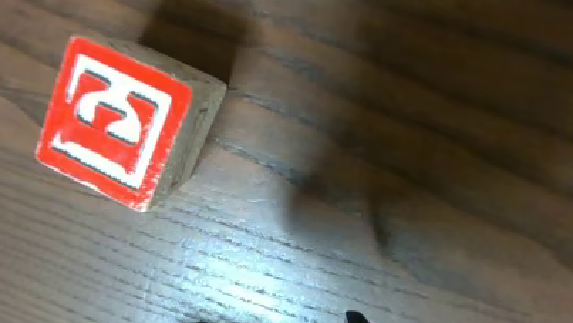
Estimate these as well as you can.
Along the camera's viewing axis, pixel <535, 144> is 11.4 centimeters out.
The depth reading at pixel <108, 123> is 9.7 centimeters.
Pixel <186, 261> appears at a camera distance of 13.2 centimeters.
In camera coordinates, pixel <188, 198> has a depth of 12.9 centimeters.
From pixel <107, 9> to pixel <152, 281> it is 7.8 centimeters.
